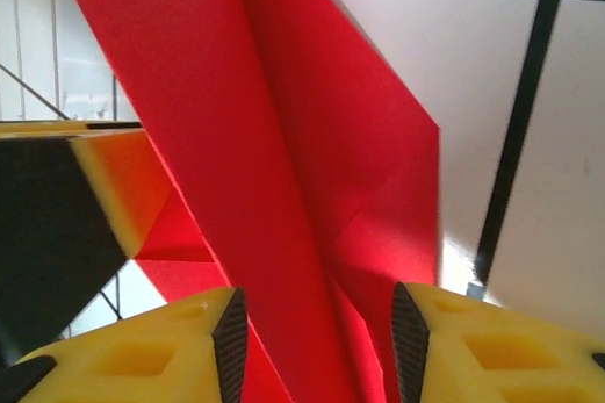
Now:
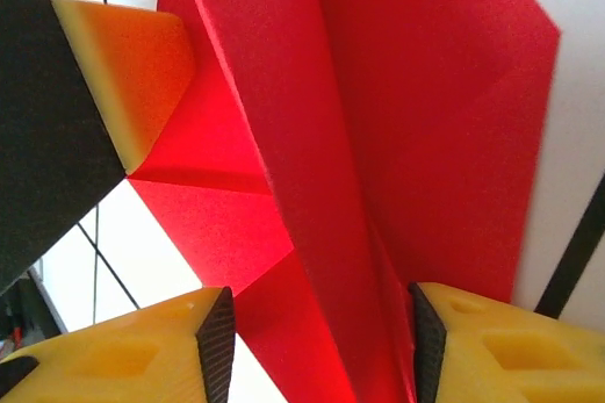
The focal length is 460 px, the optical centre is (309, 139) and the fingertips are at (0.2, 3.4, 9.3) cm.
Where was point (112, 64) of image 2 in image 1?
[114, 179]
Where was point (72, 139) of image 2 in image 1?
[86, 238]
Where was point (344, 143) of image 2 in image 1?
[300, 218]
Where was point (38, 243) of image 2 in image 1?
[64, 317]
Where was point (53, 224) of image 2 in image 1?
[75, 302]
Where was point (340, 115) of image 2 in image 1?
[296, 196]
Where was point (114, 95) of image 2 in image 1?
[116, 201]
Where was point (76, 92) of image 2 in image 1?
[87, 203]
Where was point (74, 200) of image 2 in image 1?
[89, 282]
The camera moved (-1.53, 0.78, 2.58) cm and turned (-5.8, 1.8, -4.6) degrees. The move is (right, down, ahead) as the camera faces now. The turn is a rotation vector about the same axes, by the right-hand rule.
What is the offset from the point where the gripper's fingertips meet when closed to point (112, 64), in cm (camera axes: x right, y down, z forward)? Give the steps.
In image 1: (114, 179)
Lens distortion: small
Without the rotation = (114, 179) rotated by (5.8, -1.8, 4.6) degrees = (96, 116)
Disparity in y = 116 - 64 = 52 px
Pixels from centre = 116 - 139 = -23 px
Depth = (focal length * move down - pixels from centre * move ahead) / disparity = (460 * 0.78 - (-23) * 2.58) / 52 = (358.8 - (-59.34)) / 52 = 418.14 / 52 = 8.0 cm
Right of the camera = (x - centre x) * depth / focal length = (112 - 309) * 8.0 / 460 = -3.4 cm
Down from the camera = (y - centre y) * depth / focal length = (64 - 139) * 8.0 / 460 = -1.3 cm
From the fingertips = (right, down, depth) - fingertips = (-3.4, -1.3, 8.0) - (0.2, 3.4, 9.3) = (-3.6, -4.7, -1.3) cm
Between the fingers? no
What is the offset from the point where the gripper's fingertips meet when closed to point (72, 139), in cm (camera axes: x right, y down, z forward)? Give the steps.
In image 1: (86, 238)
Lens distortion: small
Without the rotation = (86, 238) rotated by (5.8, -1.8, 4.6) degrees = (66, 173)
Disparity in y = 173 - 139 = 34 px
Pixels from centre = 173 - 139 = 34 px
Depth = (focal length * move down - pixels from centre * move ahead) / disparity = (460 * 0.78 - 34 * 2.58) / 34 = (358.8 - 87.72) / 34 = 271.08 / 34 = 8.0 cm
Right of the camera = (x - centre x) * depth / focal length = (72 - 309) * 8.0 / 460 = -4.1 cm
Down from the camera = (y - centre y) * depth / focal length = (139 - 139) * 8.0 / 460 = 0.0 cm
From the fingertips = (right, down, depth) - fingertips = (-4.1, 0.0, 8.0) - (0.2, 3.4, 9.3) = (-4.3, -3.4, -1.3) cm
Between the fingers? no
